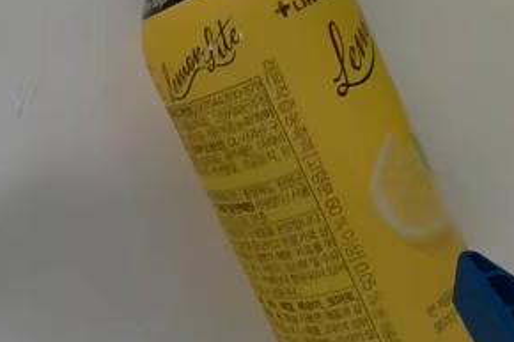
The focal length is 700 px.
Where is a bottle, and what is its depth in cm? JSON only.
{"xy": [268, 69], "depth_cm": 17.3}
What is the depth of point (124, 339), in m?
0.223
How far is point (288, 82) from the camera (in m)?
0.173
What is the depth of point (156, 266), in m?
0.226
